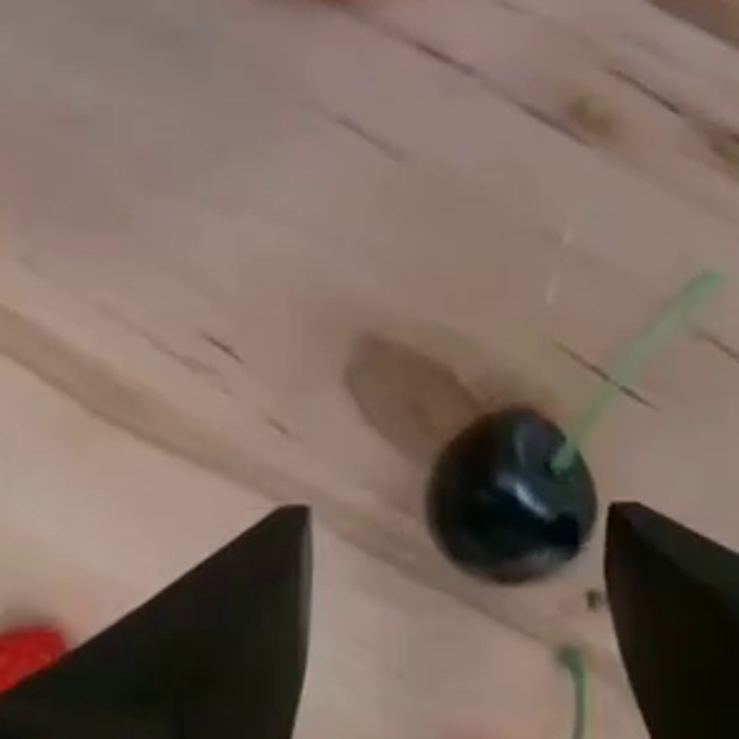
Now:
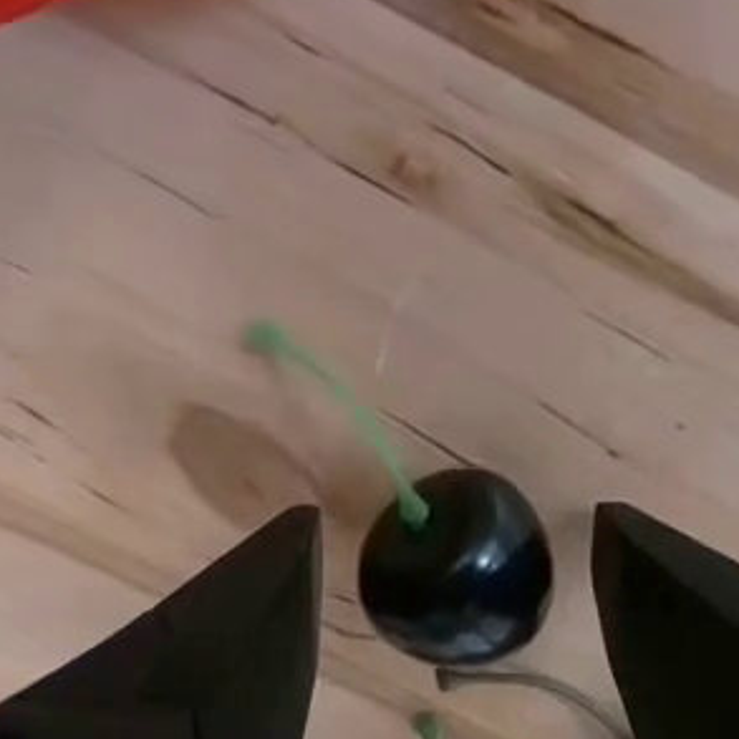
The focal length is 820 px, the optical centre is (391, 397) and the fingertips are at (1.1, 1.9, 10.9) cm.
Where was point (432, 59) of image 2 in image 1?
[617, 11]
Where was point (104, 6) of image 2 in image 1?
out of view
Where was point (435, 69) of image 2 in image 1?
[619, 21]
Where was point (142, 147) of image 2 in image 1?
[347, 98]
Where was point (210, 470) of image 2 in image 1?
[381, 399]
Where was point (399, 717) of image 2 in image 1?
[545, 650]
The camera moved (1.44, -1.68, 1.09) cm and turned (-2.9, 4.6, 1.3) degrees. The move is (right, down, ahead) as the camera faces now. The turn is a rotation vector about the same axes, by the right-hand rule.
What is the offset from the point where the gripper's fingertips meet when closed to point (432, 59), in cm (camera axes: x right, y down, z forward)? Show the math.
Same point in image 1: (617, 11)
Lens distortion: small
With the camera's turn undone = (617, 11) rotated by (2.9, -4.6, -1.3) degrees = (543, -38)
Disparity in x = 543 − 432 = 111 px
Pixels from centre = 543 − 391 = 152 px
Depth = (focal length × move right − pixels from centre × move ahead) / disparity = (820 × 1.44 − 152 × 1.09) / 111 = (1180.8 − 165.68) / 111 = 1015.12 / 111 = 9.1 cm
Right of the camera = (x − centre x) × depth / focal length = (432 − 391) × 9.1 / 820 = 0.5 cm
Down from the camera = (y − centre y) × depth / focal length = (59 − 397) × 9.1 / 820 = -3.8 cm
From the fingertips = (right, down, depth) − fingertips = (0.5, -3.8, 9.1) − (1.1, 1.9, 10.9) = (-0.6, -5.7, -1.8) cm
Between the fingers? no
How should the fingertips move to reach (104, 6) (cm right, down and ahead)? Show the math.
Same point in image 1: out of view, so can't triangulate
Depth ≈ 9.5 cm
Right of the camera = (x − centre x) × depth / focal length = (104 − 391) × 9.5 / 820 = -3.3 cm
Down from the camera = (y − centre y) × depth / focal length = (6 − 397) × 9.5 / 820 = -4.5 cm
From the fingertips = (right, down, depth) − fingertips = (-3.3, -4.5, 9.5) − (1.1, 1.9, 10.9) = (-4.4, -6.4, -1.4) cm
Between the fingers? no
